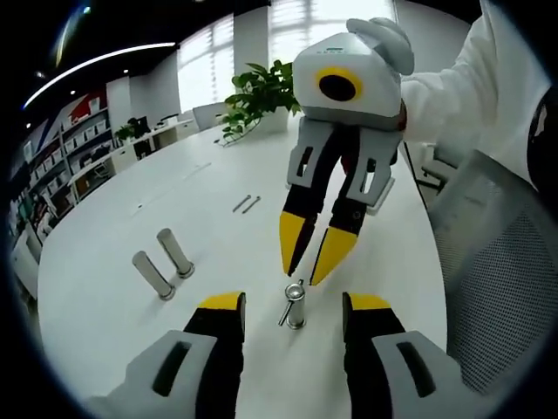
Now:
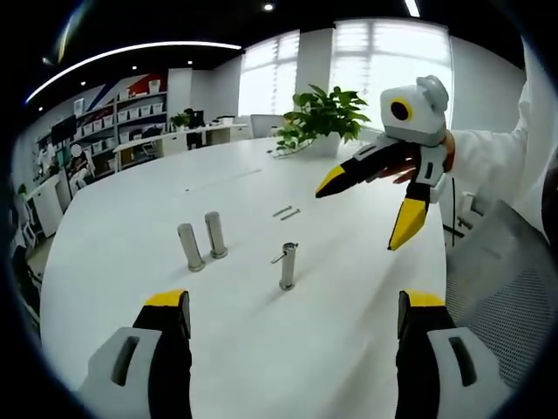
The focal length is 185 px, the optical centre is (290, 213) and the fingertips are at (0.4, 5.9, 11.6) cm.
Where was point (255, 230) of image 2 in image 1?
[218, 233]
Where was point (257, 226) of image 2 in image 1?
[218, 227]
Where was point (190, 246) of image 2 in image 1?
[152, 274]
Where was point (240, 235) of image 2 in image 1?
[202, 243]
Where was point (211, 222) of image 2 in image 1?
[165, 241]
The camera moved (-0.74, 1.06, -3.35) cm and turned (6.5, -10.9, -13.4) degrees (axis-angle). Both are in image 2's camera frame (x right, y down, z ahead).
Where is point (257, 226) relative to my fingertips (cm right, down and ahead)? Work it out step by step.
Same point in image 1: (218, 227)
Lens distortion: small
Corrected for the turn = (218, 227) rotated by (-6.5, 10.9, 13.4) degrees = (252, 234)
Disparity in y = 234 - 226 = 8 px, too small to triangulate
Estimated depth ≈ 31.9 cm
Right of the camera = (x - centre x) × depth / focal length = (257 - 290) × 31.9 / 185 = -5.7 cm
Down from the camera = (y - centre y) × depth / focal length = (226 - 213) × 31.9 / 185 = 2.2 cm
Offset = (right, down, depth) - fingertips = (-5.7, 2.2, 31.9) - (0.4, 5.9, 11.6) = (-6.1, -3.7, 20.3) cm
Would closing now pinch that exact spot? no
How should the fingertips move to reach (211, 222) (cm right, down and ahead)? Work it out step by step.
Same point in image 1: (165, 241)
Lens distortion: large, but it has little effect on this depth
Corrected for the turn = (165, 241) rotated by (-6.5, 10.9, 13.4) degrees = (204, 235)
Disparity in y = 235 - 222 = 13 px
Pixels from centre = 235 - 213 = 22 px
Depth = (focal length × move down - pixels from centre × move ahead) / disparity = (185 × 1.06 - 22 × (-3.35)) / 13 = (196.1 - (-73.7)) / 13 = 269.8 / 13 = 20.8 cm
Right of the camera ≈ -9.6 cm
Down from the camera ≈ 1.1 cm
Offset = (right, down, depth) - fingertips = (-9.6, 1.1, 20.8) - (0.4, 5.9, 11.6) = (-10.0, -4.8, 9.2) cm
Would closing now pinch that exact spot? no
